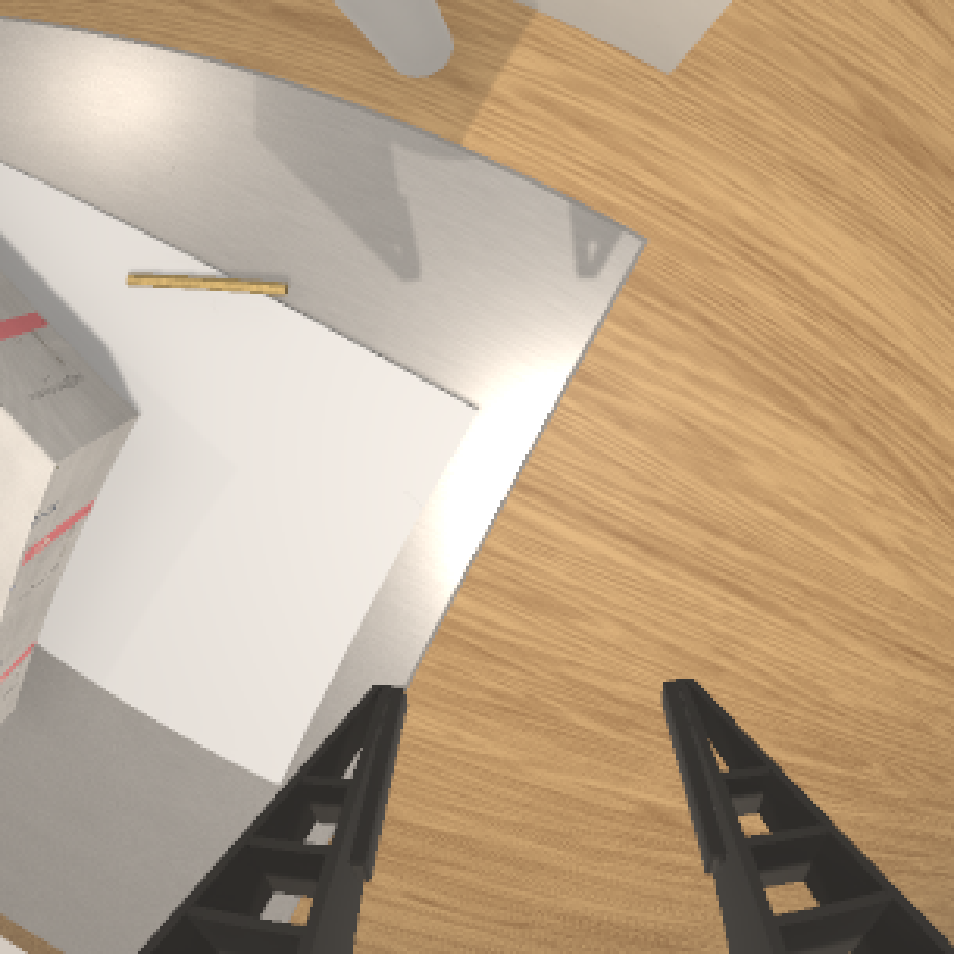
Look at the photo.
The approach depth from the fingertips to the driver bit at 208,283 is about 12 centimetres.
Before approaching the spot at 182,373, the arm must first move 13 centimetres left and 4 centimetres up.
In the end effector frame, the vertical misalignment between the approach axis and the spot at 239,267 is 7 centimetres up.
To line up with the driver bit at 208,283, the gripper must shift left.
